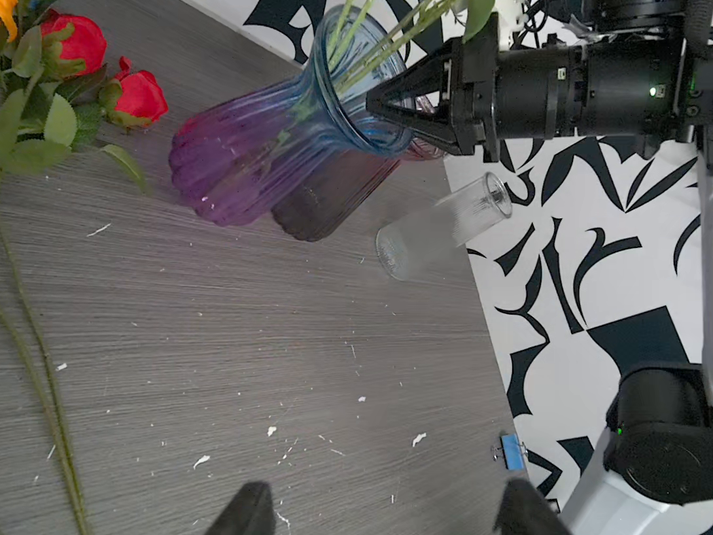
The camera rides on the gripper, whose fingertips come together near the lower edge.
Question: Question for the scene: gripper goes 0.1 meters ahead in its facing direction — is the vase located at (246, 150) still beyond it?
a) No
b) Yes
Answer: b

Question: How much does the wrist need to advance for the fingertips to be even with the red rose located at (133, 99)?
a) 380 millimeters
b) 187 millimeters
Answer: a

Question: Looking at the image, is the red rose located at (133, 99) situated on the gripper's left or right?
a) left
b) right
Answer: a

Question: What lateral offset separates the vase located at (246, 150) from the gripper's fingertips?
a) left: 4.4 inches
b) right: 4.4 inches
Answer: a

